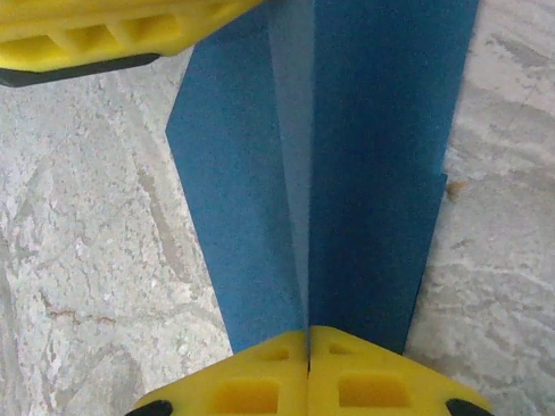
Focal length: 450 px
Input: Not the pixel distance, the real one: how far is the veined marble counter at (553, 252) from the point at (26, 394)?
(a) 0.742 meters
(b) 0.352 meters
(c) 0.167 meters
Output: (c)
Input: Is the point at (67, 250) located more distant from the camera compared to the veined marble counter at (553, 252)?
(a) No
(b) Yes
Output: (b)
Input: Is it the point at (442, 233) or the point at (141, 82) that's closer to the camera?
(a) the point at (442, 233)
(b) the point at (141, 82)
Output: (a)
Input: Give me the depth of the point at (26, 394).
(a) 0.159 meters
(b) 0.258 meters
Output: (a)
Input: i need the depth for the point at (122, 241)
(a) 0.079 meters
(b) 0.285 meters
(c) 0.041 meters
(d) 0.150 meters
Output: (d)
